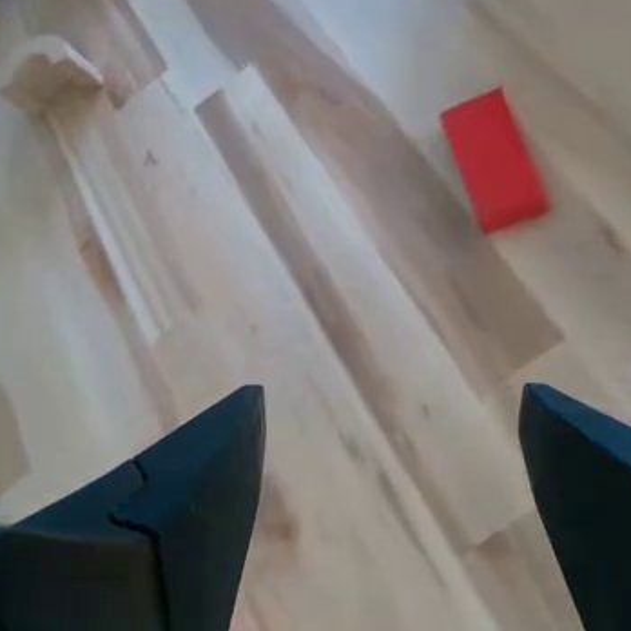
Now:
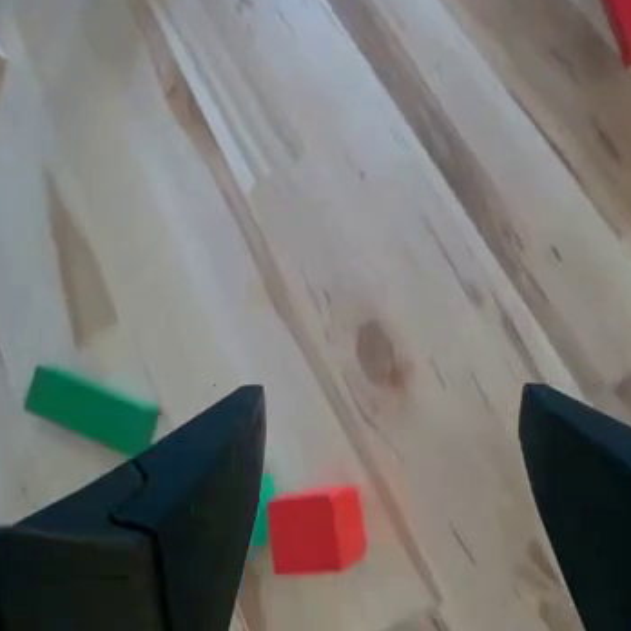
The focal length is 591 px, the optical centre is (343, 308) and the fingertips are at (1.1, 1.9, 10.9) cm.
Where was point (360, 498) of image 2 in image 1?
out of view
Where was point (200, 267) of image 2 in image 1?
[107, 419]
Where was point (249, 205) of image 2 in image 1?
[153, 358]
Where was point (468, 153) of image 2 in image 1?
[347, 311]
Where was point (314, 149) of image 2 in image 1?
[211, 303]
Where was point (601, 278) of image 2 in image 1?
[465, 436]
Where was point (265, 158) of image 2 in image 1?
[167, 311]
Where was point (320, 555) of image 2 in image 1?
out of view
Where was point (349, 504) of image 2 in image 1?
out of view
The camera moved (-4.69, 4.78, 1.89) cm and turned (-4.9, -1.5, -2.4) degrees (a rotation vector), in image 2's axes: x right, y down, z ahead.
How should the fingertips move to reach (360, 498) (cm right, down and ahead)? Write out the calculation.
Same point in image 1: out of view, so can't triangulate
Estimated depth ≈ 25.4 cm
Right of the camera = (x − centre x) × depth ÷ focal length = (360 − 343) × 25.4 ÷ 591 = 0.7 cm
Down from the camera = (y − centre y) × depth ÷ focal length = (498 − 308) × 25.4 ÷ 591 = 8.2 cm
From the fingertips = (right, down, depth) − fingertips = (0.7, 8.2, 25.4) − (1.1, 1.9, 10.9) = (-0.4, 6.3, 14.5) cm
Between the fingers? no
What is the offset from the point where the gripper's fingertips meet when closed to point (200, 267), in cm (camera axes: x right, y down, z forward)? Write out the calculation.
Same point in image 1: (107, 419)
Lens distortion: small
Corrected for the turn = (107, 419) rotated by (4.9, 1.5, 2.4) degrees = (124, 357)
Parallax in y = 357 − 267 = 90 px
Pixels from centre = 357 − 308 = 49 px
Depth = (focal length × move down − pixels from centre × move ahead) ÷ parallax = (591 × 4.78 − 49 × 1.89) ÷ 90 = (2824.98 − 92.61) ÷ 90 = 2732.37 ÷ 90 = 30.4 cm
Right of the camera = (x − centre x) × depth ÷ focal length = (200 − 343) × 30.4 ÷ 591 = -7.4 cm
Down from the camera = (y − centre y) × depth ÷ focal length = (267 − 308) × 30.4 ÷ 591 = -2.1 cm
From the fingertips = (right, down, depth) − fingertips = (-7.4, -2.1, 30.4) − (1.1, 1.9, 10.9) = (-8.5, -4.0, 19.5) cm
Between the fingers? no
